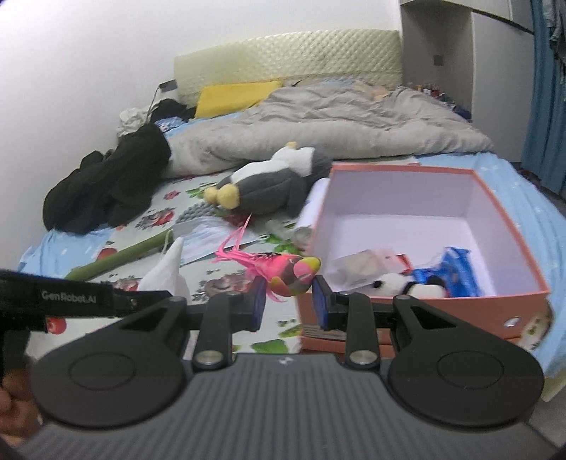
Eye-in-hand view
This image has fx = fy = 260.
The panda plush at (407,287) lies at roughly 308mm from the camera.
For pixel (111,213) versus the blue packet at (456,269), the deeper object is pixel (111,213).
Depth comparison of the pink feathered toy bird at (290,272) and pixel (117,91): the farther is pixel (117,91).
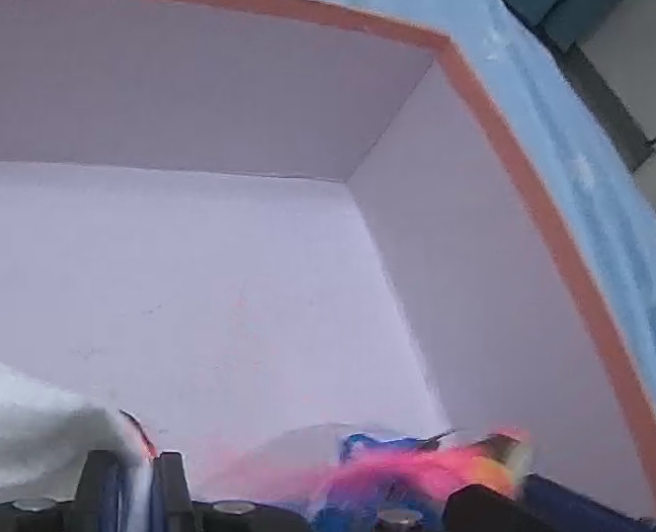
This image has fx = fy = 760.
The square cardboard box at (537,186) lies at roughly 328mm from the camera.
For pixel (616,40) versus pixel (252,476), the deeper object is pixel (616,40).
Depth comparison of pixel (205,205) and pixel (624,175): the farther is pixel (624,175).
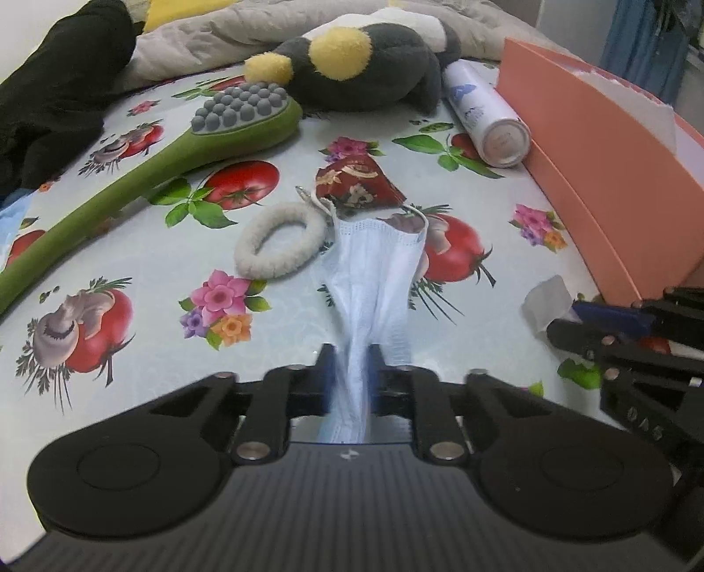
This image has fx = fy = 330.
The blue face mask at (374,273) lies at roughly 183mm from the camera.
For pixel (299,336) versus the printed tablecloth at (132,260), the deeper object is the printed tablecloth at (132,260).
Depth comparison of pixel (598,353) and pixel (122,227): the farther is pixel (122,227).
